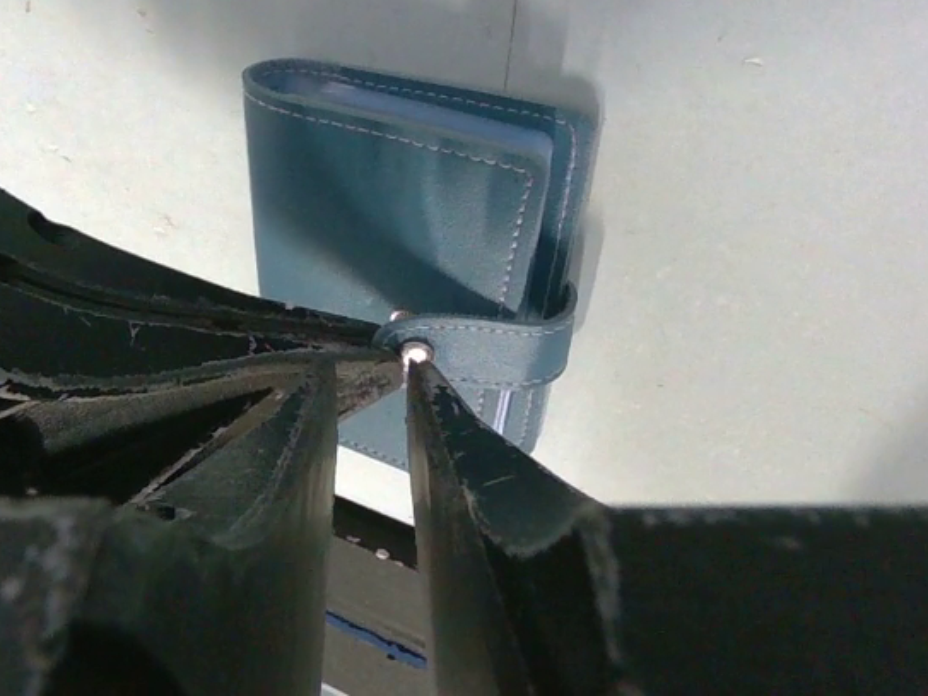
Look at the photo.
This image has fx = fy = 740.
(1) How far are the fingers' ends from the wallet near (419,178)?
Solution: Around 4.2 centimeters.
